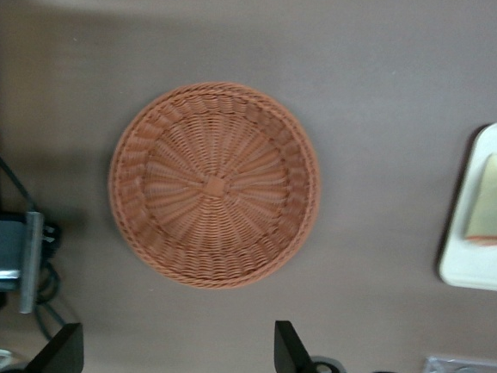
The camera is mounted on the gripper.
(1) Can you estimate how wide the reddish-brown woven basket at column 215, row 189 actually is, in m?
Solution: It's about 0.293 metres across.
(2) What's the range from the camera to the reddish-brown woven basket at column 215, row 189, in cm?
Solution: About 50.2 centimetres.
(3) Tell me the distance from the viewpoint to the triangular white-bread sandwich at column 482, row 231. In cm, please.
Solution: 52.8 centimetres from the camera.
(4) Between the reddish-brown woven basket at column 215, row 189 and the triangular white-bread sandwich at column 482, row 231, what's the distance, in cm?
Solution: roughly 43.1 centimetres
